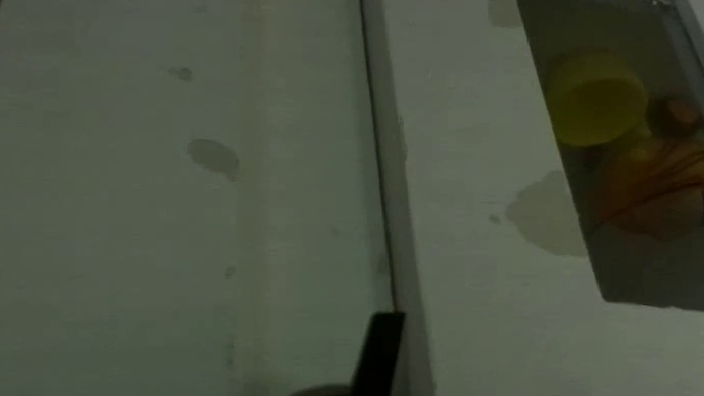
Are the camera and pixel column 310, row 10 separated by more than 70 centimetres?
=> nope
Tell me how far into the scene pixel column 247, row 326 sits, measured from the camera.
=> around 18.8 centimetres
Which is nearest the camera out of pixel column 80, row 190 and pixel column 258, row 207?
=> pixel column 80, row 190
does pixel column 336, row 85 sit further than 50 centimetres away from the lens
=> nope
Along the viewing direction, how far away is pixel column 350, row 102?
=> around 24.9 centimetres
